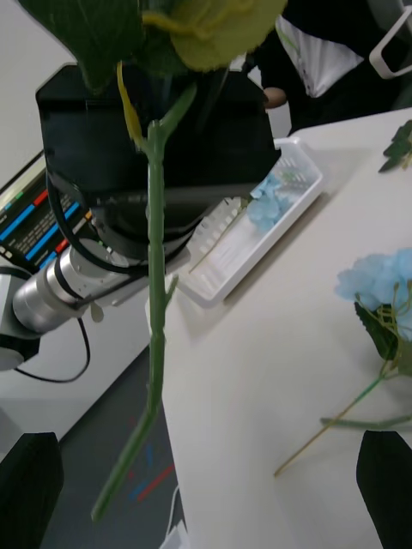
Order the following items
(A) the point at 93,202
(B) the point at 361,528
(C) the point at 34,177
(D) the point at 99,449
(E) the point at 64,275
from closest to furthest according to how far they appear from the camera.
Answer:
(A) the point at 93,202 < (B) the point at 361,528 < (E) the point at 64,275 < (C) the point at 34,177 < (D) the point at 99,449

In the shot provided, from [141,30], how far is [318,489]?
0.38 metres

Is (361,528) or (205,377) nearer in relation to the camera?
(361,528)

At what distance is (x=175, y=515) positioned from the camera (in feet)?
4.91

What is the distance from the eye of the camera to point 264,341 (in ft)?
1.72

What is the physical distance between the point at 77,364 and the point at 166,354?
2.28 m

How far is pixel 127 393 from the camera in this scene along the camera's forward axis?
8.528 ft

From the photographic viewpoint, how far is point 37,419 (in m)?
2.83

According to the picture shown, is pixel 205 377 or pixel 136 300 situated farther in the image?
pixel 136 300

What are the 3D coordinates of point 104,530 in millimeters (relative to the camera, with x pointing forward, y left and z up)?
(1796, 524, -1375)

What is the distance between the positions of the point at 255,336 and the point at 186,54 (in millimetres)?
488

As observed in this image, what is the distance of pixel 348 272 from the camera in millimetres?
331

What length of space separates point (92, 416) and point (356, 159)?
285.0cm

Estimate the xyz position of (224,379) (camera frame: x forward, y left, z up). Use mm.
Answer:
(540, -37, -167)

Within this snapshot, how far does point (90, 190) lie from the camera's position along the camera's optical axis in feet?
0.50

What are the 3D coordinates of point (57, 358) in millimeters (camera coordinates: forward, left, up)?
(2695, 1152, -670)

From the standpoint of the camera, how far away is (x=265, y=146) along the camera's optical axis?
0.17 metres

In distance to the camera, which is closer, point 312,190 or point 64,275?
point 64,275

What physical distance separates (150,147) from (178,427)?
0.52 meters

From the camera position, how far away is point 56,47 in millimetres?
2013

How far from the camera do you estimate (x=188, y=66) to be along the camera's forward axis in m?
0.10

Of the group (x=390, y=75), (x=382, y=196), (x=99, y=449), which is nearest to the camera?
(x=382, y=196)

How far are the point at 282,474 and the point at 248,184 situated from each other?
1.080 feet
